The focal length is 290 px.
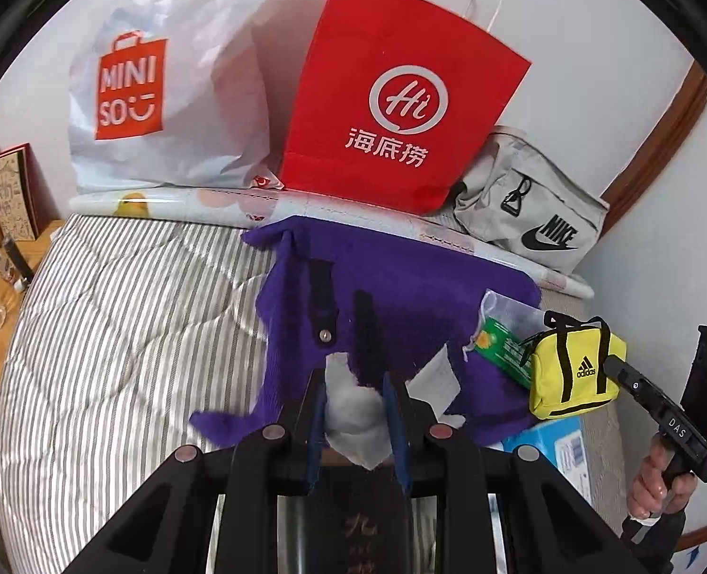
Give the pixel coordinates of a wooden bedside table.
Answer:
(13, 307)

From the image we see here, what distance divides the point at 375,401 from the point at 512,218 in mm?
378

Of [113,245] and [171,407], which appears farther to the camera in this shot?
[113,245]

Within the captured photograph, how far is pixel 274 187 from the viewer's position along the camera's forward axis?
0.34m

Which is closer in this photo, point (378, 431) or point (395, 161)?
point (378, 431)

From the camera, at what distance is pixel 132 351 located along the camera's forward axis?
0.614ft

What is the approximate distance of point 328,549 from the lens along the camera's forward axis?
109 millimetres

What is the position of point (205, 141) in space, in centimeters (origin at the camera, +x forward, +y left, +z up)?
(22.4, 13.9, 14.0)

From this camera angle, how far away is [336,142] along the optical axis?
0.30 m

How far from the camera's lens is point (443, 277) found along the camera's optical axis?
33.3 cm

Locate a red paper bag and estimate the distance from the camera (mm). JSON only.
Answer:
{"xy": [393, 93], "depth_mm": 252}

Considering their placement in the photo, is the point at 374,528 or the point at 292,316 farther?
the point at 292,316

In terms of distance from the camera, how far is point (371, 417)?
0.10 m

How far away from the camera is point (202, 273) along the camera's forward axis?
25.0cm

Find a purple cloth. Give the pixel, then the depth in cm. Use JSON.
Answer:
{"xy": [397, 277], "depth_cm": 31.5}

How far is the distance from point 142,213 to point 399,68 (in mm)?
300

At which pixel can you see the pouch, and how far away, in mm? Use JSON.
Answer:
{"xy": [572, 372], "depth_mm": 178}

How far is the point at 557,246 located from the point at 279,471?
1.662 feet

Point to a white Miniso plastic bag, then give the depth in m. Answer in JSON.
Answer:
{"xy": [171, 93], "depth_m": 0.166}

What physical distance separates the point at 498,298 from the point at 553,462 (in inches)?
8.10

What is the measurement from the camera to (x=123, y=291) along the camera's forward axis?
0.684ft

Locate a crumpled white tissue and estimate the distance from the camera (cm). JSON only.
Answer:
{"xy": [355, 414], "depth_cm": 10.0}

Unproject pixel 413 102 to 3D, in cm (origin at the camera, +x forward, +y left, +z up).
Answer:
(26.1, -6.3, 19.8)
